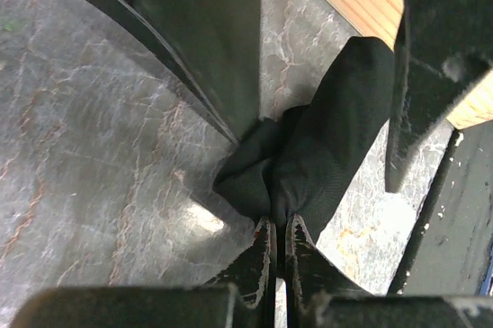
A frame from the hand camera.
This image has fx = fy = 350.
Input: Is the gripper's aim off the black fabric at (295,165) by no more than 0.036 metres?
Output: Yep.
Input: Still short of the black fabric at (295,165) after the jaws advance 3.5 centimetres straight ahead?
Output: Nope.
